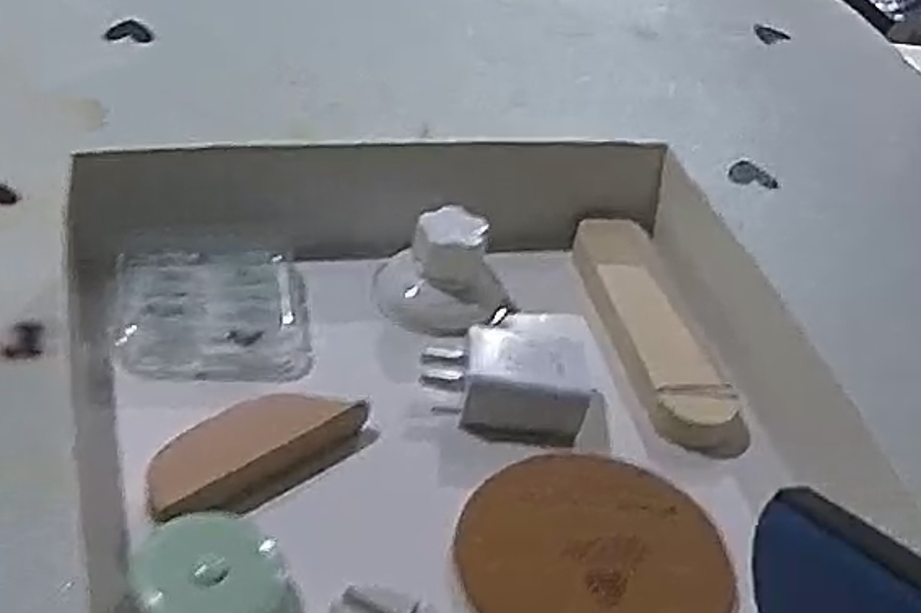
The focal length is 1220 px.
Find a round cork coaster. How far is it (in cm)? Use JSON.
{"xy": [594, 568], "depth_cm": 39.0}
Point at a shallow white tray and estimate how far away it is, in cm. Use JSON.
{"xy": [371, 161], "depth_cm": 51.8}
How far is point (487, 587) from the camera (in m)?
0.380
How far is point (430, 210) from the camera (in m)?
0.533
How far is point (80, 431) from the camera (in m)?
0.405
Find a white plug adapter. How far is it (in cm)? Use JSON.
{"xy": [526, 376], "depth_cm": 44.2}
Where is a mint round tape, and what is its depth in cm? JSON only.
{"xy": [213, 587], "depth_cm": 36.2}
